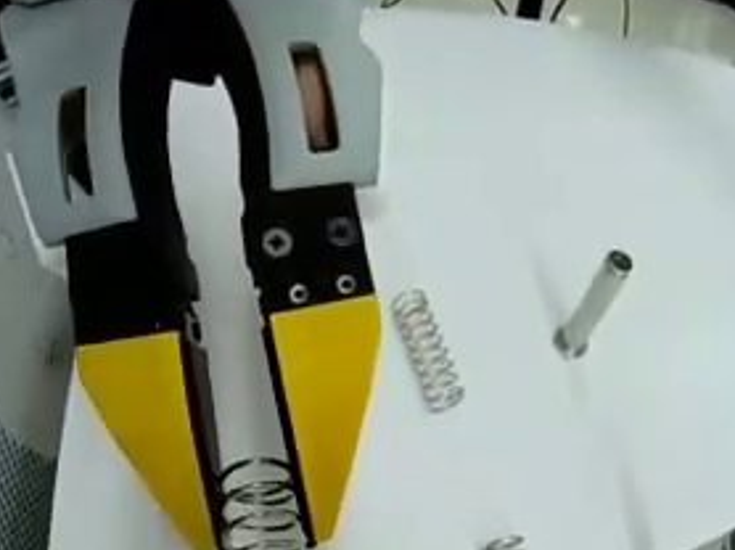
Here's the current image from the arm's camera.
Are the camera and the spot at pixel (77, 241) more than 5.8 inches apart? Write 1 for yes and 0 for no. 0
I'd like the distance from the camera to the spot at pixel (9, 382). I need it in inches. 8 inches.
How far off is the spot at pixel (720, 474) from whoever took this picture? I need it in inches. 8 inches.
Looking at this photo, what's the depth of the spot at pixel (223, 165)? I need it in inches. 12 inches.
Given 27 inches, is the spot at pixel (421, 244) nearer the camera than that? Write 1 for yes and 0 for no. 1
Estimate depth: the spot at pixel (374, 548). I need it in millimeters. 179 millimeters.
